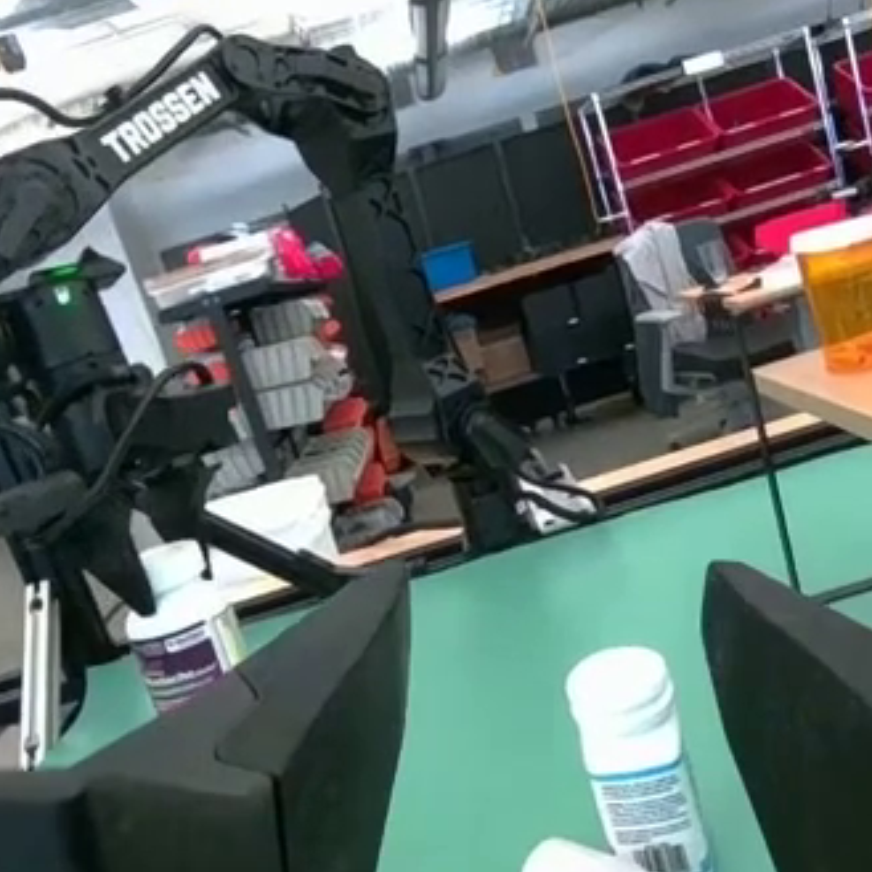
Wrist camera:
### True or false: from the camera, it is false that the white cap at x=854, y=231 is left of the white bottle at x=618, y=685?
True

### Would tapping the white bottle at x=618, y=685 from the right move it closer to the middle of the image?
Yes

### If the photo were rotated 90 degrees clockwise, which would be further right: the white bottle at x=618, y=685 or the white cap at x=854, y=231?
The white cap

